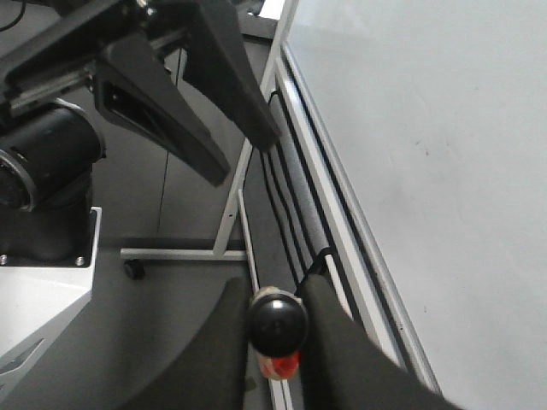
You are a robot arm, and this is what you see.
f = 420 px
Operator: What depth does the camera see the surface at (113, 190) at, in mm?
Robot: The camera is 1047 mm from the surface at (113, 190).
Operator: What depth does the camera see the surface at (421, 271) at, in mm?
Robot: The camera is 384 mm from the surface at (421, 271).
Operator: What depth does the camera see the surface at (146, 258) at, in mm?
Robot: The camera is 1245 mm from the surface at (146, 258).
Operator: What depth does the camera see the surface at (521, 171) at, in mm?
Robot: The camera is 294 mm from the surface at (521, 171).
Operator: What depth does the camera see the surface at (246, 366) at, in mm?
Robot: The camera is 90 mm from the surface at (246, 366).
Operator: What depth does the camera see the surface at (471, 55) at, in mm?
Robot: The camera is 345 mm from the surface at (471, 55).
